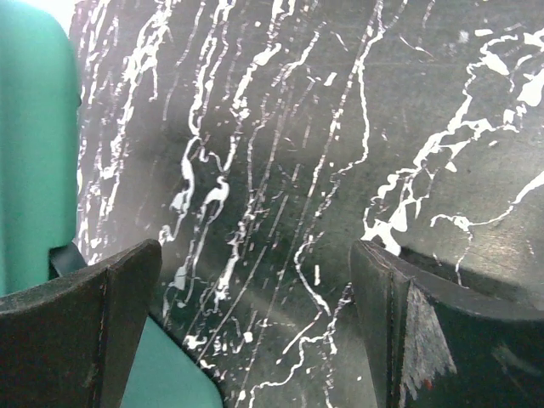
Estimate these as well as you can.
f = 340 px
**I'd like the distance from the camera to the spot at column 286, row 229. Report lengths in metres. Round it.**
Around 0.20 metres.

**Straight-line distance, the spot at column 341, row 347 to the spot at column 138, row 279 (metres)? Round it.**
Around 0.11 metres.

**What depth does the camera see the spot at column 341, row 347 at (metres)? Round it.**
Around 0.17 metres.

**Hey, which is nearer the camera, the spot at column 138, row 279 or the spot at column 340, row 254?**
The spot at column 138, row 279.

